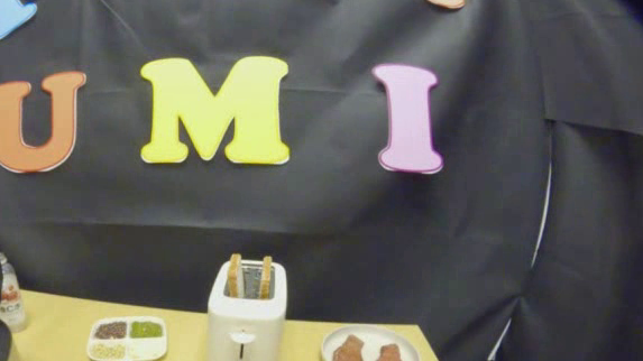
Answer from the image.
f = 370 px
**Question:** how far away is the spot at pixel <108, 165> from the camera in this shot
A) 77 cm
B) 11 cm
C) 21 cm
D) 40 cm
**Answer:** A)

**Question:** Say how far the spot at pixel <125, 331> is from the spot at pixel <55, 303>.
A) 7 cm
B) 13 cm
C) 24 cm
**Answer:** C)

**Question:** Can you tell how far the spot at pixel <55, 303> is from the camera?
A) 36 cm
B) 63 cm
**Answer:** B)

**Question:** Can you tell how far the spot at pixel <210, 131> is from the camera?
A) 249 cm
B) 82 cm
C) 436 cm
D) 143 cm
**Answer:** B)

